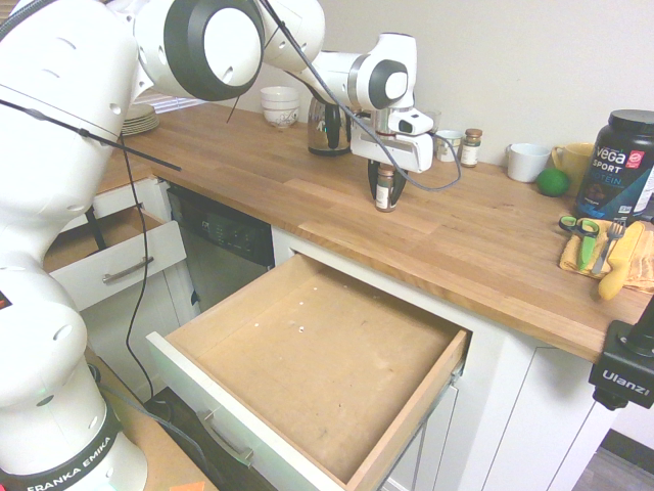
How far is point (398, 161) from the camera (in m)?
0.843
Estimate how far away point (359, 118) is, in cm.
89.3
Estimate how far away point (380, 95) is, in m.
0.699
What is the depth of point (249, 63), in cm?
39.4
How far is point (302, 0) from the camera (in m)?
0.492
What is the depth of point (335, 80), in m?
0.726
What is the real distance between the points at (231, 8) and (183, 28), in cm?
4.8
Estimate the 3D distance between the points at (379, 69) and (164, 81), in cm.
39.6
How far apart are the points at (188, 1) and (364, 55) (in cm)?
41.5
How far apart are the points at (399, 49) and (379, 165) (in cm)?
25.7
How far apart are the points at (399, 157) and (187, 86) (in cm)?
53.0
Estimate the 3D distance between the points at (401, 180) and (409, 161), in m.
0.055
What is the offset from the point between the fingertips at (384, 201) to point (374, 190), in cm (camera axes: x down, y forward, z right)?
-2.4, 0.3, -2.4
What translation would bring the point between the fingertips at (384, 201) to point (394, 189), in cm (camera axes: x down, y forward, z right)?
-2.0, -4.7, 1.6
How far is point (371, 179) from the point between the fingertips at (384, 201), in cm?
5.9
